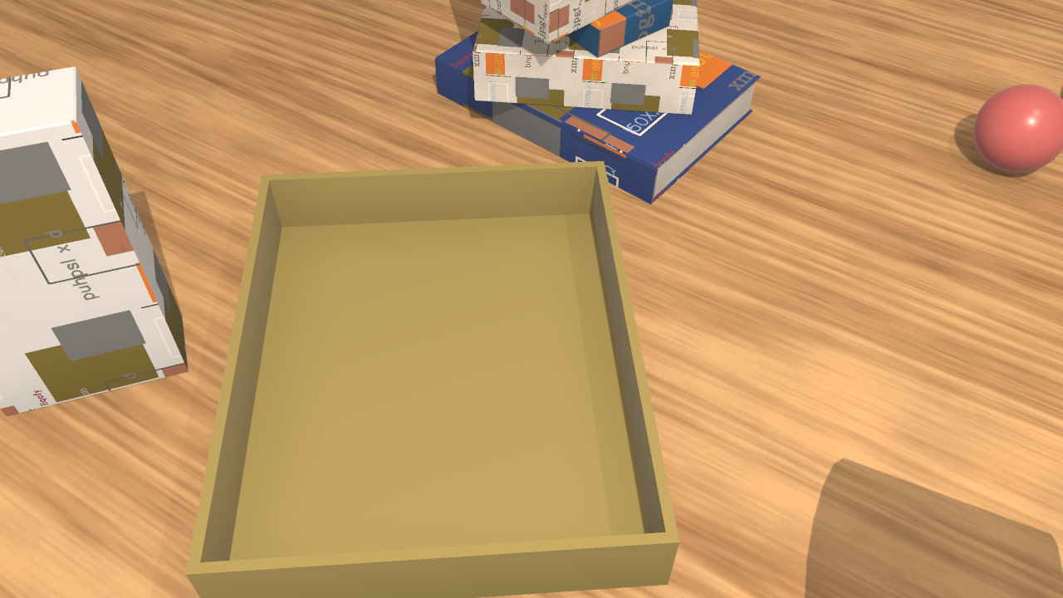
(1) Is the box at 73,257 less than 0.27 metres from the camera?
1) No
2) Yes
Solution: 1
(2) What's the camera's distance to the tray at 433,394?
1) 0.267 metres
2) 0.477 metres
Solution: 2
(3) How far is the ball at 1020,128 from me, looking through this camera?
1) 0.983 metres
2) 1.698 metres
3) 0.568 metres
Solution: 3
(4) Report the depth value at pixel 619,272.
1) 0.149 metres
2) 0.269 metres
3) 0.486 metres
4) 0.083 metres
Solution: 3
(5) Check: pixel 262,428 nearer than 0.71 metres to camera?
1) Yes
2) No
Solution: 1
